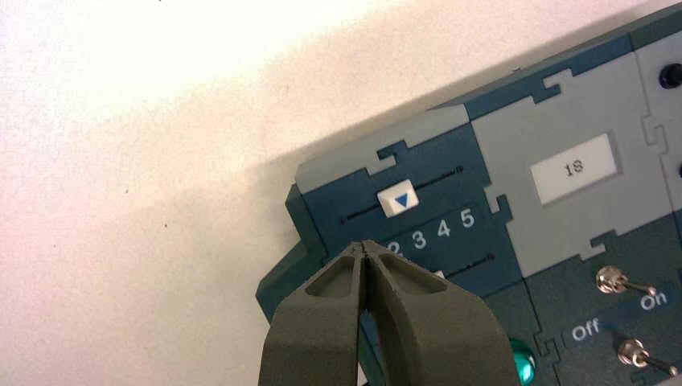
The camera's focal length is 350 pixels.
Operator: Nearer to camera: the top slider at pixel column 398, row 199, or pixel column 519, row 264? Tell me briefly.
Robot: It looks like the top slider at pixel column 398, row 199 is nearer.
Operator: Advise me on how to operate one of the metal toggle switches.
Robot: Push the tip of the lever gently sideways until it flips over, without forcing it past its stop.
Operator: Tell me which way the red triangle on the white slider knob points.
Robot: The triangle on the white slider knob is blue, not red, and it points down towards the numbers.
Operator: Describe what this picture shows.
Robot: A dark two-fingered gripper hovers over a blue, grey and dark green control panel with sliders, toggle switches and a green button, lying on a pale speckled surface.
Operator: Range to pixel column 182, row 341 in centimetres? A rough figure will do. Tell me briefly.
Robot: 29 centimeters.
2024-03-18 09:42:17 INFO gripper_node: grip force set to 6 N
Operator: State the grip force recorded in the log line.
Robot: 6 N
